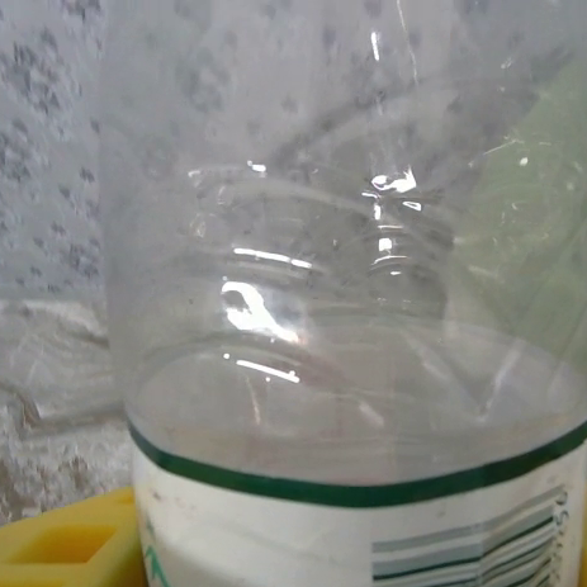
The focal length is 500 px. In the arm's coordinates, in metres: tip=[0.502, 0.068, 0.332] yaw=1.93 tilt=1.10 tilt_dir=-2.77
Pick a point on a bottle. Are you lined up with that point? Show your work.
Bottle: at (311, 301)
Going straight down, the gripper lands: below the picture
Offset right in the picture ≈ -0.027 m
Offset up in the picture ≈ 0.152 m
Picture right, in the arm's axes = (cos(yaw), sin(yaw)) = (cos(1.93), sin(1.93)) = (-0.352, 0.936)
Picture up, in the arm's axes = (-sin(yaw), cos(yaw)) = (-0.936, -0.352)
Move = offset right × picture right + offset up × picture up = -0.027 × (-0.352, 0.936) + 0.152 × (-0.936, -0.352) = (-0.133, -0.079) m
Goal = tip + move = (0.502, 0.068) + (-0.133, -0.079) = (0.369, -0.011) m
Distance to move = √((-0.133)² + (-0.079)²) = 0.155 m
Lined up (within 0.02 m)? 0.155 ≥ 0.02, so no
